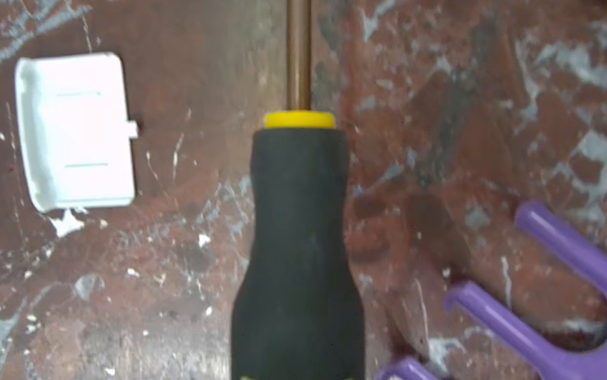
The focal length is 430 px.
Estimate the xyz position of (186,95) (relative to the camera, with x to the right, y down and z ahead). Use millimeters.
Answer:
(-41, -31, 147)

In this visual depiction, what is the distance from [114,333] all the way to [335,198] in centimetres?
12.7

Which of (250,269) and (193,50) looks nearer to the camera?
(250,269)

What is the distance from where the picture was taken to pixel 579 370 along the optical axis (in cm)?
14.3

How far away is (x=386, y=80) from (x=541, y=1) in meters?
0.05

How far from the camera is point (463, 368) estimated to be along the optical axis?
0.504 ft

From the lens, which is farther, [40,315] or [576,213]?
[40,315]

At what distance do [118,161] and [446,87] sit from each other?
113mm

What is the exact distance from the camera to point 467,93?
0.456 feet

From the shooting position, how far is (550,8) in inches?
5.22

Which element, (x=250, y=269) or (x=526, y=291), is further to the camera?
(x=526, y=291)

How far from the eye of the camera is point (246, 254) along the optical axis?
15.4 centimetres

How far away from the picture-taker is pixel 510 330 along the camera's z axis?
0.475 feet

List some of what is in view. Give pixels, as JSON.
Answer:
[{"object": "screwdriver", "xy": [294, 284]}]

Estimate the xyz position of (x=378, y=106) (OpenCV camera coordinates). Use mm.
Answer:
(24, -26, 142)

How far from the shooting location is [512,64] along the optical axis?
0.14 metres

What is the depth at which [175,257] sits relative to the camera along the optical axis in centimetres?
15.7

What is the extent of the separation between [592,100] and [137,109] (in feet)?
0.48
